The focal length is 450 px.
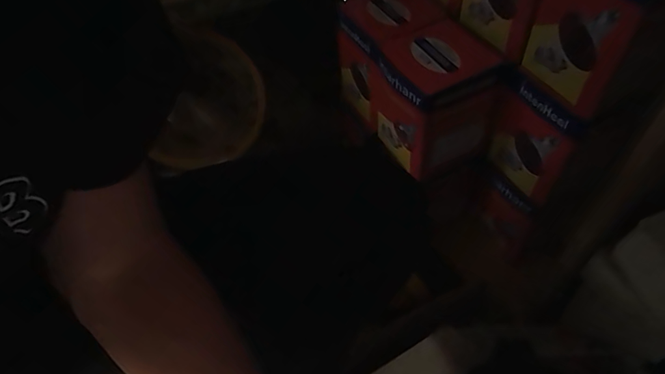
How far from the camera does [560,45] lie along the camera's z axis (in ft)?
1.559

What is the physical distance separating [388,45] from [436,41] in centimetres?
6.3

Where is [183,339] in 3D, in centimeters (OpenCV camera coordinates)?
(-11.1, 11.5, 34.9)

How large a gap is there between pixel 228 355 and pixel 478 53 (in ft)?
1.505

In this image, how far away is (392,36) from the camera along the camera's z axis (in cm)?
60.0

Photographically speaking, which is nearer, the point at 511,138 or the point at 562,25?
the point at 562,25

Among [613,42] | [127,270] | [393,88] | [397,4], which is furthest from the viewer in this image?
[397,4]

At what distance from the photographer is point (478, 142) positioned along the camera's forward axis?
26.20 inches

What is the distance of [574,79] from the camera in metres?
0.480

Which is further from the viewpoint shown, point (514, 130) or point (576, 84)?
point (514, 130)

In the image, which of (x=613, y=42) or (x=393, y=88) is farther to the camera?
(x=393, y=88)

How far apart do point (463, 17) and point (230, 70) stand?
36.8 centimetres

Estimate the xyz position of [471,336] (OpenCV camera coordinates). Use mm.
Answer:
(153, 163, 478)

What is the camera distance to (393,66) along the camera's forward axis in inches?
22.14

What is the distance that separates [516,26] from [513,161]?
188mm

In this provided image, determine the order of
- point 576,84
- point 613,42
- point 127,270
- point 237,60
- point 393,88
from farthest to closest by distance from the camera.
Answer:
1. point 237,60
2. point 393,88
3. point 576,84
4. point 613,42
5. point 127,270

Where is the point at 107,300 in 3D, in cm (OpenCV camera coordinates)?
(-15.6, 7.9, 32.9)

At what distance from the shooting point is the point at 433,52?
56.9cm

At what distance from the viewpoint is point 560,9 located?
18.21 inches

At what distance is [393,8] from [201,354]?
1.698 feet

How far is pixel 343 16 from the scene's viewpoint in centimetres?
64.3

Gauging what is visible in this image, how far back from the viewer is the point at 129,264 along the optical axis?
0.327 metres

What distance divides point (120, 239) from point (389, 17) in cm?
47.5
